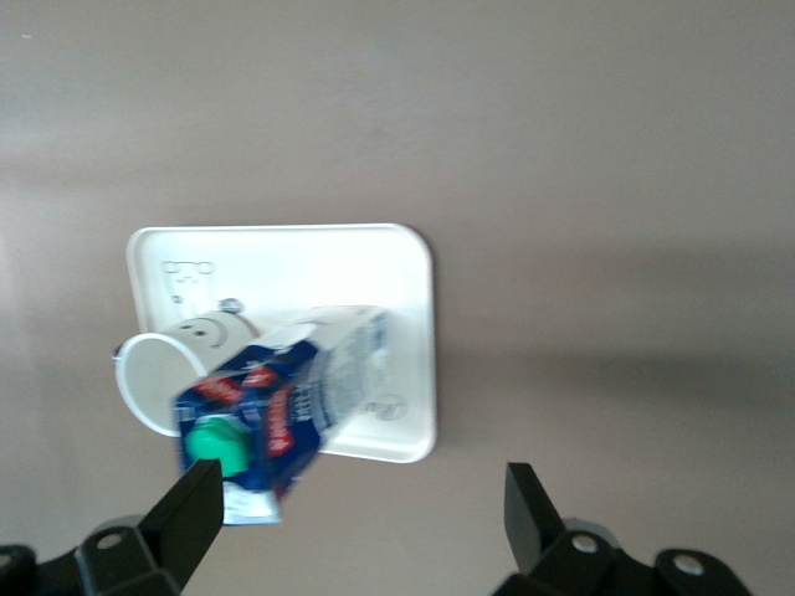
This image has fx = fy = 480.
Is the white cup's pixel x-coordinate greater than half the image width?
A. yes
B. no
B
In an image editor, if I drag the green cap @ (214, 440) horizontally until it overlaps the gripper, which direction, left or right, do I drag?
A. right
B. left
A
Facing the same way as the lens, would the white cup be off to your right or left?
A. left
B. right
A
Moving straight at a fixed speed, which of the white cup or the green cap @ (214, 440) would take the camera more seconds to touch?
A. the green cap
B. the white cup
B
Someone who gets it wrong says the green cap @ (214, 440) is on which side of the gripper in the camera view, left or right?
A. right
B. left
A
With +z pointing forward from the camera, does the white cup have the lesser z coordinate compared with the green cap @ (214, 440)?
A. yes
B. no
B
